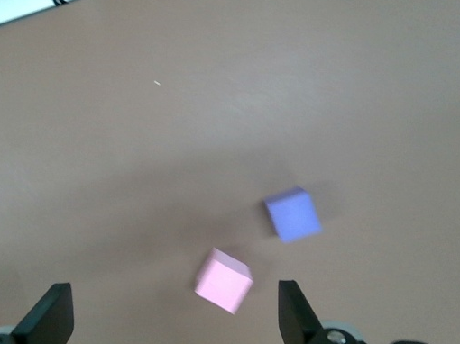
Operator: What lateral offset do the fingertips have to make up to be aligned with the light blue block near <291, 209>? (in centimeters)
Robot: 14.8 cm right
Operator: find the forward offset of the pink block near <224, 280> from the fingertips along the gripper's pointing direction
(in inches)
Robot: 13.3 in
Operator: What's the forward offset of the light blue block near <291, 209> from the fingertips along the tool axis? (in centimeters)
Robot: 33.4 cm
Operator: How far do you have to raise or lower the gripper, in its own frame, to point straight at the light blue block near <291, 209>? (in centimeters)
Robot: 4.9 cm down
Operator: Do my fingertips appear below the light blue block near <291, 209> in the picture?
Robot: yes
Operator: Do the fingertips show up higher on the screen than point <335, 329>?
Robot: yes
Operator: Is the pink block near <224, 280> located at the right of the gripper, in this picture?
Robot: yes
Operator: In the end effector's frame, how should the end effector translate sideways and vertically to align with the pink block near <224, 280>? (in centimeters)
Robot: 5.2 cm right; 15.8 cm down
